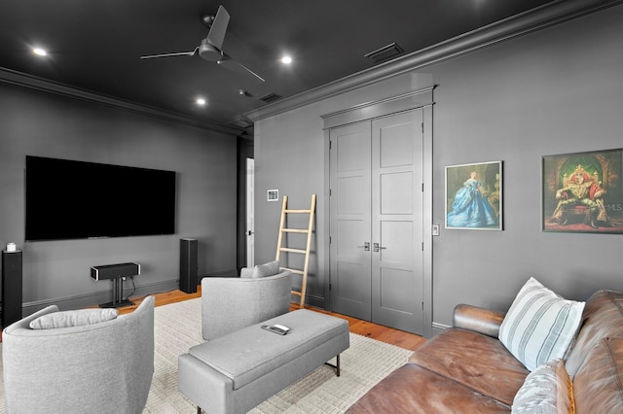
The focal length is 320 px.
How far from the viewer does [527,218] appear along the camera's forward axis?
2.78 m

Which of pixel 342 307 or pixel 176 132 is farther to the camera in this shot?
pixel 176 132

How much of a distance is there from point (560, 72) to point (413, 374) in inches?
106

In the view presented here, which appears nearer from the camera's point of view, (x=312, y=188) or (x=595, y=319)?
(x=595, y=319)

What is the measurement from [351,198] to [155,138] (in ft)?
11.3

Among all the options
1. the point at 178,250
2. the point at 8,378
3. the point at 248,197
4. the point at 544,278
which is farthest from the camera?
the point at 248,197

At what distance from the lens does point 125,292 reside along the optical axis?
4.88 m

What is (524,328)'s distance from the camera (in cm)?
180

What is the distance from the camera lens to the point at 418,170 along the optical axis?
3.45m

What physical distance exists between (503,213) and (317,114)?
106 inches

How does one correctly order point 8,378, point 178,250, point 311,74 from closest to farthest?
1. point 8,378
2. point 311,74
3. point 178,250

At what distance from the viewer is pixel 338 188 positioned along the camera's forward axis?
166 inches

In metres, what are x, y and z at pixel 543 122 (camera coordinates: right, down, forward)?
(1.98, -0.72, 2.70)

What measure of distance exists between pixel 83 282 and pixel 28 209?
3.84ft

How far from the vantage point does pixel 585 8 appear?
97.3 inches

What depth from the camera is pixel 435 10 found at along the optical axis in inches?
103

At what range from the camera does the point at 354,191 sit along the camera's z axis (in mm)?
4051

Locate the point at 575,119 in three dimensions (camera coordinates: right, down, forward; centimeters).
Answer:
(213, -71, 256)

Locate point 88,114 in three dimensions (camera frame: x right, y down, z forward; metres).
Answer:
(-3.18, -1.32, 4.52)

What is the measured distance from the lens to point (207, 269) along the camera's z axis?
19.3 ft

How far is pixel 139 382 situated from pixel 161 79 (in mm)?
3490

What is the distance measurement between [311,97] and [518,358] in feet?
12.4

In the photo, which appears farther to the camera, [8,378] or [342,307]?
[342,307]
